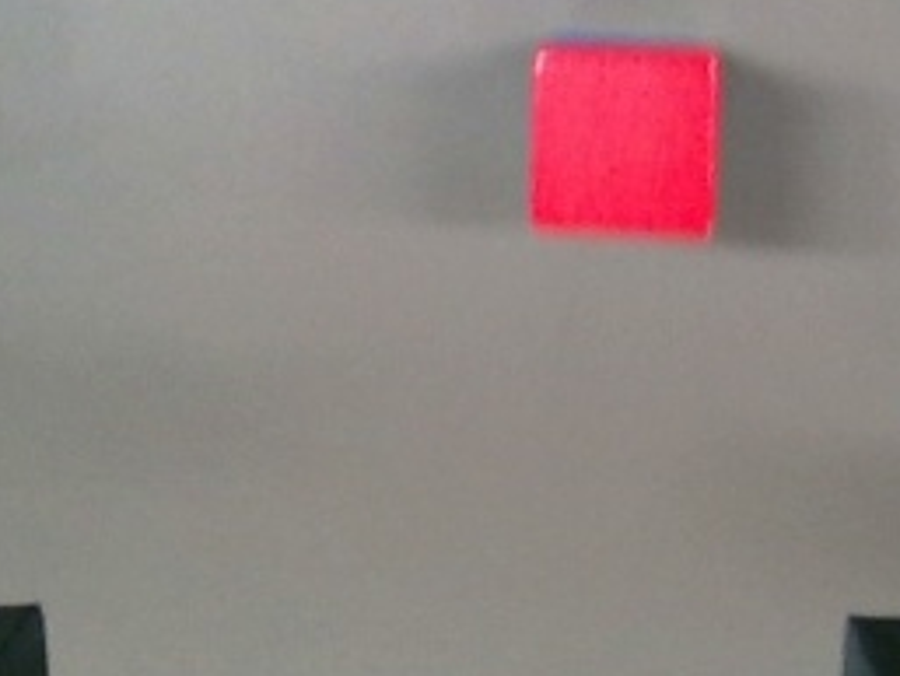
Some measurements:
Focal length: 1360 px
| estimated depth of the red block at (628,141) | 38.4cm. |
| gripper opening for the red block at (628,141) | 5.3cm. |
